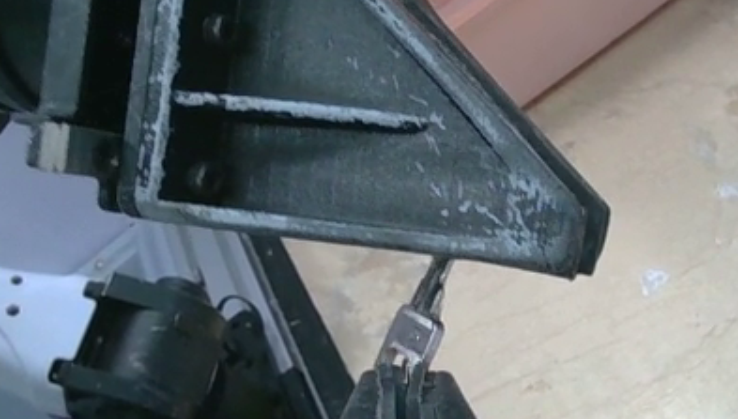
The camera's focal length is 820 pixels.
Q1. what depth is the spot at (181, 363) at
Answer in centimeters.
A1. 42.8 cm

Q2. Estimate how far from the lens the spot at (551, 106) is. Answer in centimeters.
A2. 56.7 cm

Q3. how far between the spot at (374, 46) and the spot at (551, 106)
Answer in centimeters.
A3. 43.0 cm

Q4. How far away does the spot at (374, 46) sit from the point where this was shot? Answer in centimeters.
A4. 15.8 cm

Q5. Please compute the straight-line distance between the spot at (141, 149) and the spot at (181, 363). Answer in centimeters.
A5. 28.6 cm

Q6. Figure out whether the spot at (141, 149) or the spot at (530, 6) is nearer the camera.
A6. the spot at (141, 149)

